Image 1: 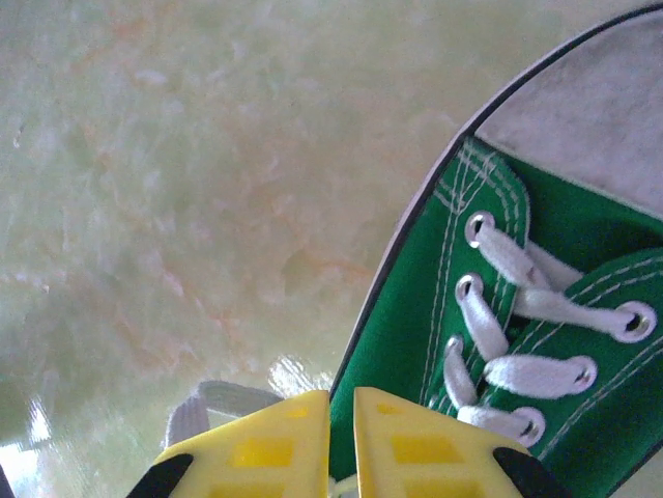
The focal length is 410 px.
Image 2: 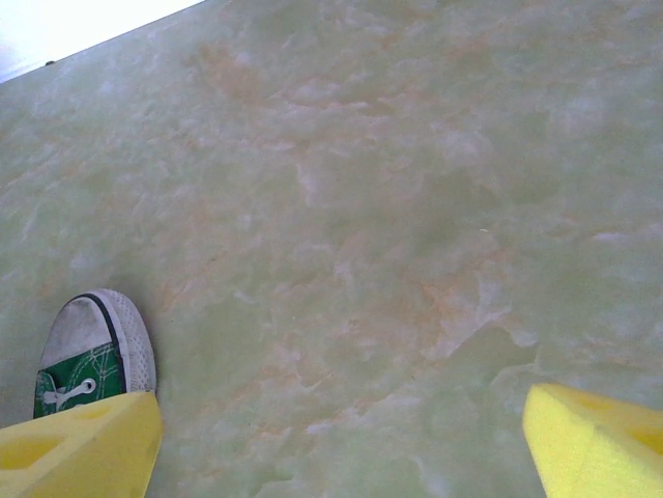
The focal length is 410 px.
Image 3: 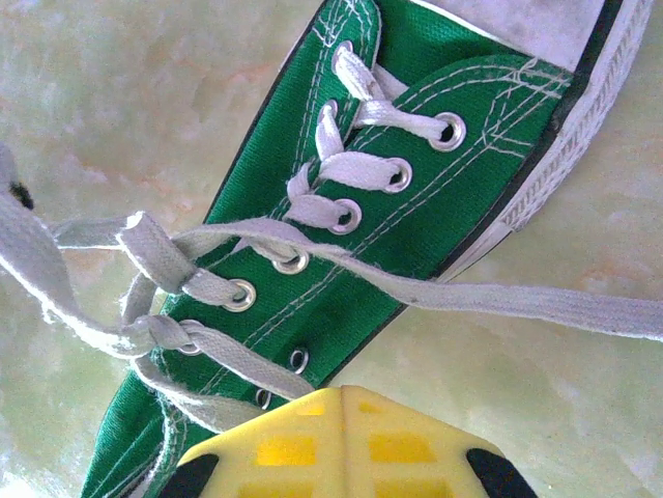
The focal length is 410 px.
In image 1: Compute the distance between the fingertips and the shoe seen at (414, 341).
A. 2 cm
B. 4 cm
B
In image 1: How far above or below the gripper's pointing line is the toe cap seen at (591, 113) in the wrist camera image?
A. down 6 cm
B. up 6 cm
B
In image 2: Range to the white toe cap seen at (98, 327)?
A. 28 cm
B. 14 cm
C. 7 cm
A
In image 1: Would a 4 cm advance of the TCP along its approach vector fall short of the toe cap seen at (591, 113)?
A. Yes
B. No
B
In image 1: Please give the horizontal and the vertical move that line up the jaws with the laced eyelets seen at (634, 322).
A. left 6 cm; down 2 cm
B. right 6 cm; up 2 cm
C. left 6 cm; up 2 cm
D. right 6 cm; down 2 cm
B
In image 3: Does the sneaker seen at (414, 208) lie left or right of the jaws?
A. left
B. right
B
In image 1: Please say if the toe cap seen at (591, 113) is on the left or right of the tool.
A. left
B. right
B
